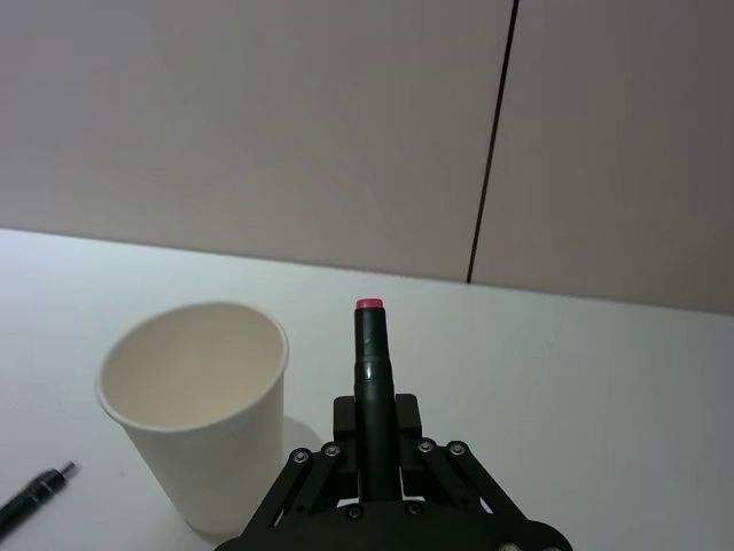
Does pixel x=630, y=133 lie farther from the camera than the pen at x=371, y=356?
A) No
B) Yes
B)
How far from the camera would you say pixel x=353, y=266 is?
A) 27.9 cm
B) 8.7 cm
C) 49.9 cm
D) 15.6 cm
C)
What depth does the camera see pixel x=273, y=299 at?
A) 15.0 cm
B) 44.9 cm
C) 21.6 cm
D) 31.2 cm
B)
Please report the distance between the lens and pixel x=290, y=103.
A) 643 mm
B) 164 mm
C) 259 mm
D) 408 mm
D)
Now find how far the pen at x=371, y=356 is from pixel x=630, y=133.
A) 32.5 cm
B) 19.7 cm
A)
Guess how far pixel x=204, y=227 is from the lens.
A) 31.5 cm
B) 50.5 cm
B)
